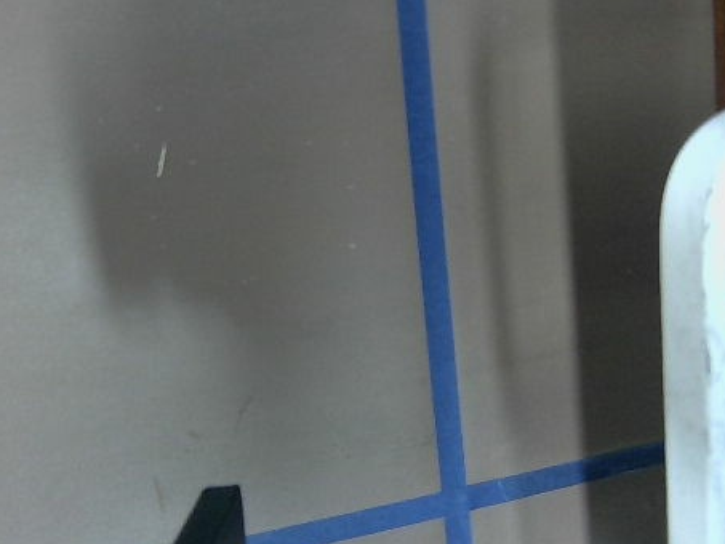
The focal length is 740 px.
[INFO] the bent metal handle at [708, 327] depth value: 13 centimetres
[INFO] the surface at [484, 71] depth from viewpoint: 25 centimetres
[INFO] distance the surface at [629, 76] to the bent metal handle at [708, 327]: 15 centimetres
[INFO] distance camera to the surface at [279, 236]: 24 centimetres
[INFO] the surface at [157, 463] camera depth: 25 centimetres
[INFO] the surface at [373, 500] camera distance: 27 centimetres
